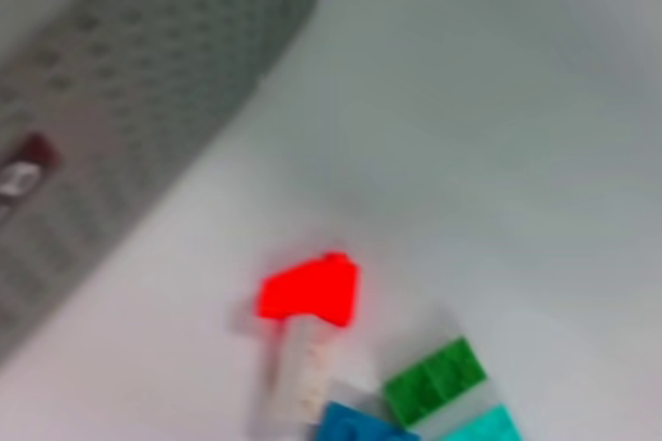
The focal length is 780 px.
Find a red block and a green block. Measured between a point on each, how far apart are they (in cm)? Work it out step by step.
Red block: pixel (310, 291), depth ≈ 25.3 cm
Green block: pixel (435, 379), depth ≈ 25.2 cm
Offset across the image ≈ 4.9 cm
Depth offset = 25.3 - 25.2 = 0.1 cm
Total distance = sqrt(offset across the image^2 + depth offset^2) = sqrt(4.9^2 + 0.1^2) = 4.9 cm
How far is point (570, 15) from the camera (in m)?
0.33
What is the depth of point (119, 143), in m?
0.20
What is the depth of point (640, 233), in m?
0.29
